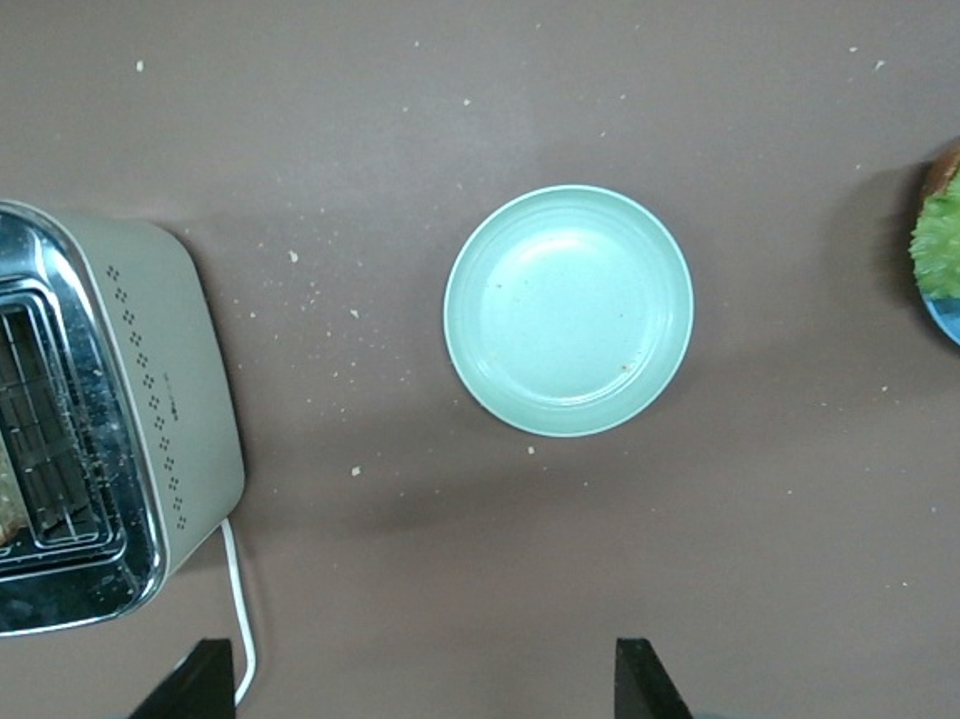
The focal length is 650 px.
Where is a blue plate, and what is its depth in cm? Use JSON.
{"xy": [568, 301], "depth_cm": 52.9}
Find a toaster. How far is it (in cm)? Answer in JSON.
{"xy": [70, 317], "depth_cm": 34.6}
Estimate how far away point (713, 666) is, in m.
0.610
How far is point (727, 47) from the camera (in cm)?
49.7
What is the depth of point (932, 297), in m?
0.506
